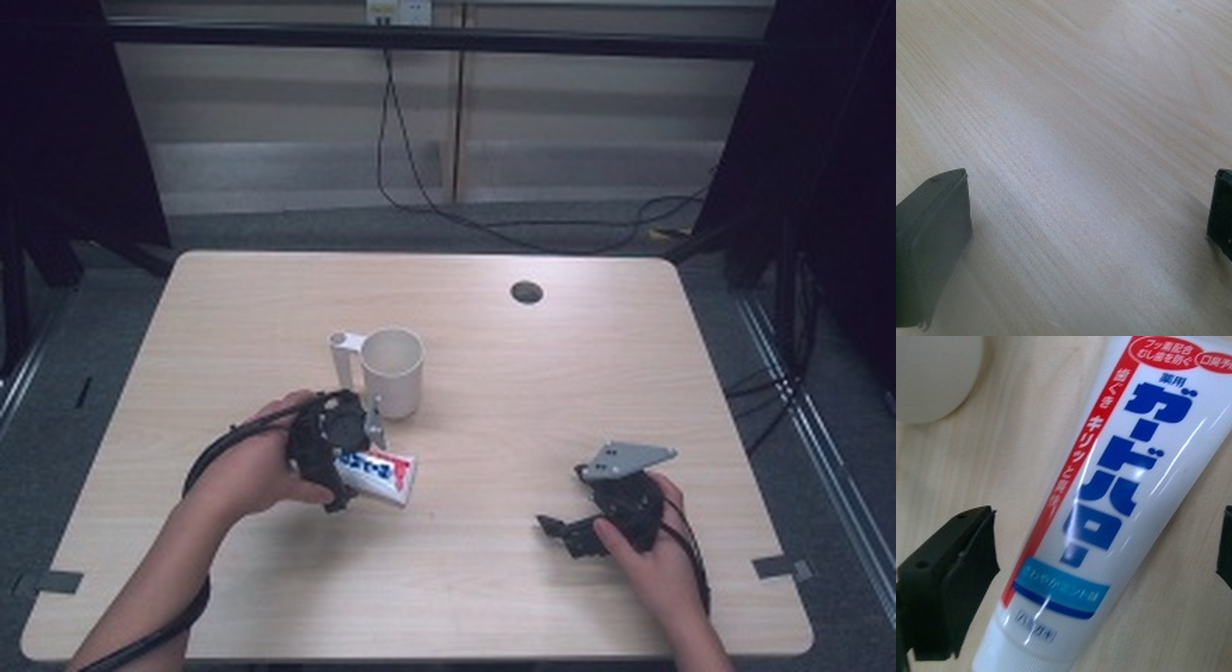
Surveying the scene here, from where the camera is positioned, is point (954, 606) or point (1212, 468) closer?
point (954, 606)

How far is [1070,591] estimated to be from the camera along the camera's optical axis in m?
0.106

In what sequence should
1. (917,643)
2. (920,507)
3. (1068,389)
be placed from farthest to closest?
(920,507)
(1068,389)
(917,643)

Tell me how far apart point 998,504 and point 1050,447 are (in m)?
0.038

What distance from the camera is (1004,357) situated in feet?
0.464

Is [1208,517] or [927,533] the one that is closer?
[1208,517]

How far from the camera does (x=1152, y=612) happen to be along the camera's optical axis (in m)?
0.134

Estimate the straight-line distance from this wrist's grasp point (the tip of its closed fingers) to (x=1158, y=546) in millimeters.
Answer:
33

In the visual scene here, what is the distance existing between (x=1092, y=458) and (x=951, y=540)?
5.6 cm

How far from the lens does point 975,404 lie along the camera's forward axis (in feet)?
0.485

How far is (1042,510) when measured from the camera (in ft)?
0.375

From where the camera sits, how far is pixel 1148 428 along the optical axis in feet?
0.345

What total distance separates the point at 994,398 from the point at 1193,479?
0.318 feet

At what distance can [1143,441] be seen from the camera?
10.5 centimetres

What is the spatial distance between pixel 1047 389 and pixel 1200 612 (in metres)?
0.119

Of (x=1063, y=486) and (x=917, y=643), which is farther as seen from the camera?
(x=1063, y=486)

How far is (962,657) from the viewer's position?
0.166 meters

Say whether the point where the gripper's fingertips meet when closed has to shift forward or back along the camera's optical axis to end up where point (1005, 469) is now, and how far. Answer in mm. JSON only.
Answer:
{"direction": "forward", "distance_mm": 34}

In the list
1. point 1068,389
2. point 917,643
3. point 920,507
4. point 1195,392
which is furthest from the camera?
point 920,507

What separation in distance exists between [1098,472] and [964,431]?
7.9 centimetres

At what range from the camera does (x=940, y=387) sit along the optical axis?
127 millimetres

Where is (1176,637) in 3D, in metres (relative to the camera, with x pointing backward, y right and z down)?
(-0.132, 0.050, 0.059)

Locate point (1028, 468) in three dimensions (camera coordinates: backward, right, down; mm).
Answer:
(-144, -17, -17)

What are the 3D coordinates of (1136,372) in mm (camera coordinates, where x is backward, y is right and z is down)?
(-109, 26, -48)

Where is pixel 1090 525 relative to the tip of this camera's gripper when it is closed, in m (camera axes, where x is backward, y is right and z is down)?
(0.008, -0.006, 0.000)

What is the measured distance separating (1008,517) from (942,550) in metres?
0.078

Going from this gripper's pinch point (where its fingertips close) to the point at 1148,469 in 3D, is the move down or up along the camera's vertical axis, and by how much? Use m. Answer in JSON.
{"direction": "up", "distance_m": 0.019}
